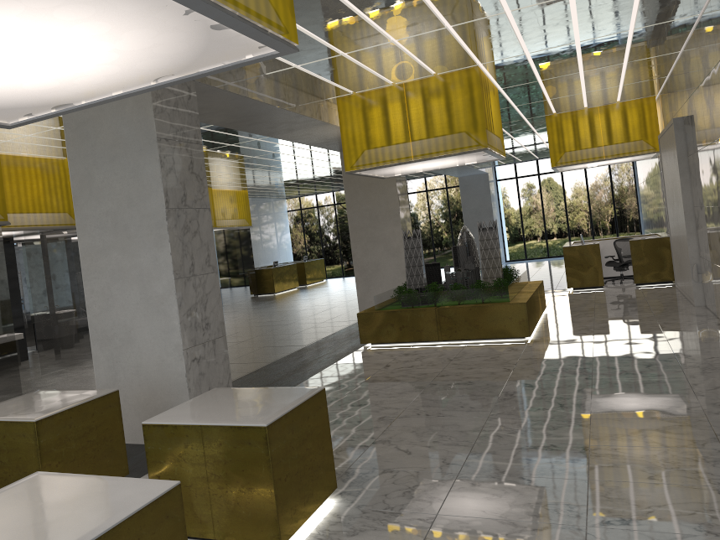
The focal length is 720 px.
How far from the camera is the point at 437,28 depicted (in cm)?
1254

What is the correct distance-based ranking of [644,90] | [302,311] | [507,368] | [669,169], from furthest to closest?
[302,311]
[644,90]
[669,169]
[507,368]

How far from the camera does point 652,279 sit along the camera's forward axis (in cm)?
2581

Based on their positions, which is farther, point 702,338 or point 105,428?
point 702,338

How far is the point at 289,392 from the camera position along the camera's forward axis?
7.40 meters

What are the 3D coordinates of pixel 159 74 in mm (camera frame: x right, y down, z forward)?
(-1577, -1588, 5580)

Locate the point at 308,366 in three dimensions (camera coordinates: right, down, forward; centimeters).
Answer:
(-111, 208, 1564)

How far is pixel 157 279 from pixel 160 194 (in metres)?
1.20

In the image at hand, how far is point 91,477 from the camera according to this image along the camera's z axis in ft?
15.9

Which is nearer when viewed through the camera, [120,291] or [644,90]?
[120,291]

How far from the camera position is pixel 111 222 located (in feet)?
32.6

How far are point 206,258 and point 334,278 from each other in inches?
1537

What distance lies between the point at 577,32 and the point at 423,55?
286 cm

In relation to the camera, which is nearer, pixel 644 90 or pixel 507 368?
pixel 507 368

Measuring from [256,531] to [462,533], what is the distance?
5.81 ft

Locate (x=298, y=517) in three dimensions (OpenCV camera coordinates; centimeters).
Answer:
(-56, 224, 656)

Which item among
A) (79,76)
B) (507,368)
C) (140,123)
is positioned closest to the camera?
(79,76)

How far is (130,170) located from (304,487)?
5309 millimetres

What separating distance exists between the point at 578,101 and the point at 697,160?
21.6 ft

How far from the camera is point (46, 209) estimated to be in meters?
18.1

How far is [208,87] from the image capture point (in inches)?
451

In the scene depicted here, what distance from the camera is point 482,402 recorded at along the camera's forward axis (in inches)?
449

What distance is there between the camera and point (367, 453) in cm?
912
